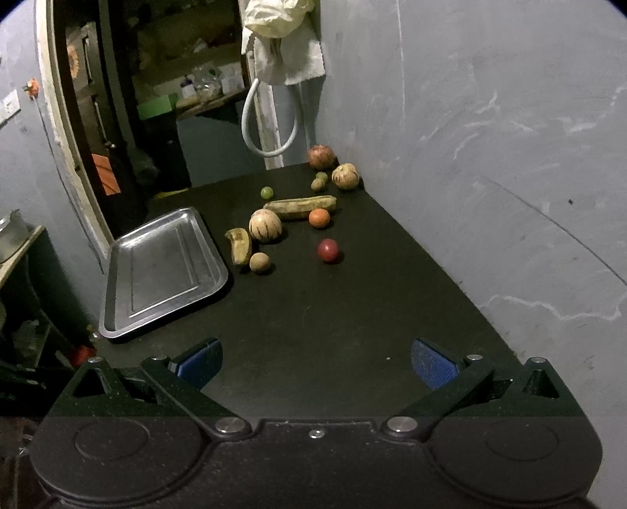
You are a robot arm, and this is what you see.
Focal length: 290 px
Comparing how far pixel [194, 340] and the grey wall near [490, 157] are from the camera, the nearer is the grey wall near [490, 157].
The distance of pixel [274, 121] from the grey wall near [490, 157] is about 827 millimeters.
Of the pair pixel [303, 278] and pixel [468, 229], the one farther out is pixel [303, 278].
The camera is separated from pixel [415, 219] by 424 millimeters.
Pixel [211, 368] appears at a camera distance of 117 millimeters.
The distance from the camera to pixel [160, 86] comes out to 1658 millimeters.
